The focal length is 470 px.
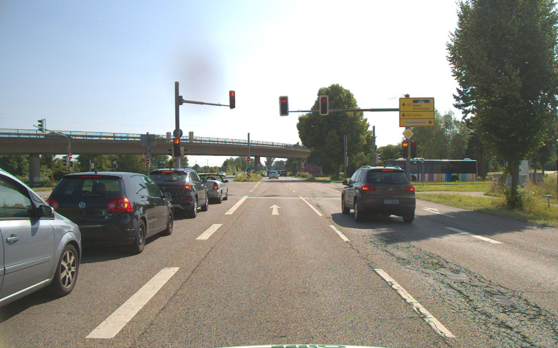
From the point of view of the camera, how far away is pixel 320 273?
23.0 ft

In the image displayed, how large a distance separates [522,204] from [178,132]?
1959 centimetres

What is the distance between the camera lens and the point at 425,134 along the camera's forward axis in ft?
223

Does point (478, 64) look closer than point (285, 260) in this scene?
No

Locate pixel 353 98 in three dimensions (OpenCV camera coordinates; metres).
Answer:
(11.73, -11.58, 78.28)

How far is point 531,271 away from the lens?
23.8 ft

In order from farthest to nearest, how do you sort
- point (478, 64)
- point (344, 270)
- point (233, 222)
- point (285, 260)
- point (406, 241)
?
point (478, 64), point (233, 222), point (406, 241), point (285, 260), point (344, 270)

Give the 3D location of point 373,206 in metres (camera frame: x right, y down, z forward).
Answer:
(2.63, 0.97, 13.70)

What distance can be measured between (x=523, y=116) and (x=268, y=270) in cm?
1690

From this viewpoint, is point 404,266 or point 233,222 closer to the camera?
point 404,266

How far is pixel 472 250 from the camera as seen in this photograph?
365 inches

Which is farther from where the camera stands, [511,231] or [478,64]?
[478,64]

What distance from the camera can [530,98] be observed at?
65.8ft

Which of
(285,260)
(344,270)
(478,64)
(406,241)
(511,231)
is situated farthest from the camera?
(478,64)

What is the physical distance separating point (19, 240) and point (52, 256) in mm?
897

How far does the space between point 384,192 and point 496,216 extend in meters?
5.48

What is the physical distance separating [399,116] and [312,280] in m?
28.9

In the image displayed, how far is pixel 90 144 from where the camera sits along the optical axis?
7463 centimetres

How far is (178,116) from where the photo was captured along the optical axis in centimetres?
2932

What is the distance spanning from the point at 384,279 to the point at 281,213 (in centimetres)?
1021

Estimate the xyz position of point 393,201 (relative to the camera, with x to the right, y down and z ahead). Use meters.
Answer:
(3.23, 0.85, 13.77)

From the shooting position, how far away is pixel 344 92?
75.3m

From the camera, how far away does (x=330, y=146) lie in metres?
72.5
